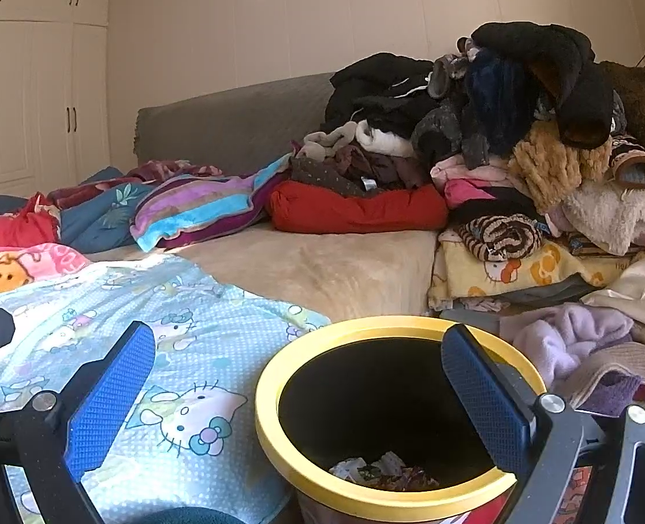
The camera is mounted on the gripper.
Is a yellow-rimmed trash bin visible? (Y/N) Y
Estimate how far from the lens the point at 529,307 is. Measure in centimeters. 79.6 cm
how far away is the point at 369,148 from the camera in this shot
Measure in centimeters. 103.9 cm
